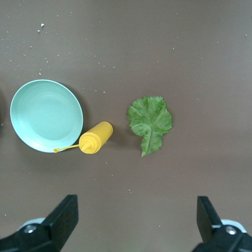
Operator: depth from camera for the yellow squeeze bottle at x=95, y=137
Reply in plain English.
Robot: The distance from the camera to the yellow squeeze bottle at x=95, y=137 is 42.6 centimetres.
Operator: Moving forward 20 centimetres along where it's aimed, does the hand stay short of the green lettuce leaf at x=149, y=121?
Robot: Yes.
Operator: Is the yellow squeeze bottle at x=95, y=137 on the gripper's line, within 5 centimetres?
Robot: No.
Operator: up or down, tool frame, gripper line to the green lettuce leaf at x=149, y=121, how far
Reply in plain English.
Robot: The up/down offset of the green lettuce leaf at x=149, y=121 from the tool axis, in the gripper's frame, is 2.8 centimetres up.
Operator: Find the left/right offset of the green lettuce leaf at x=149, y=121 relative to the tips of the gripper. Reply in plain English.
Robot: The lateral shift required before the jaws line up with the green lettuce leaf at x=149, y=121 is 0.6 centimetres right.
